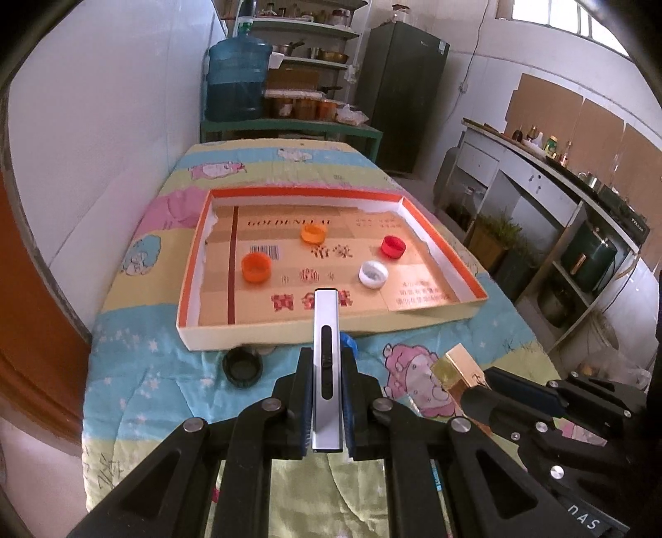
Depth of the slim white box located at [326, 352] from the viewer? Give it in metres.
~0.111 metres.
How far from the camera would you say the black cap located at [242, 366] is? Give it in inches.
~6.9 inches.
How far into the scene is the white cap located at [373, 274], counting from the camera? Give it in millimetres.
~275 millimetres.
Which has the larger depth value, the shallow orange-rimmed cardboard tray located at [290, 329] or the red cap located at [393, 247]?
The red cap.
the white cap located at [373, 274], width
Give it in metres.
~0.031 metres.
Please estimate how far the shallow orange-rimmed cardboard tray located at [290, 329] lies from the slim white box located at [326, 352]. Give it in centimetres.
~7.9 centimetres.
